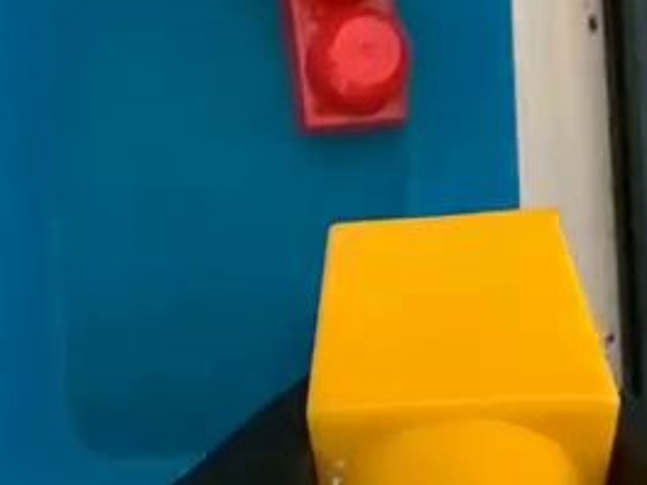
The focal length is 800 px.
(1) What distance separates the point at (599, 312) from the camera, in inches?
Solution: 10.1 inches
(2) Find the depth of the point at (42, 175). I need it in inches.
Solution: 9.2 inches
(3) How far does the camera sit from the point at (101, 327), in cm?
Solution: 23.4 centimeters
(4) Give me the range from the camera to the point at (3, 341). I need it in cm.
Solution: 20.3 centimeters
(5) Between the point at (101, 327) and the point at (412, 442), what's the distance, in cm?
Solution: 17.5 centimeters
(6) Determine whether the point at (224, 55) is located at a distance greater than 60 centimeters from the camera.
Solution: nope
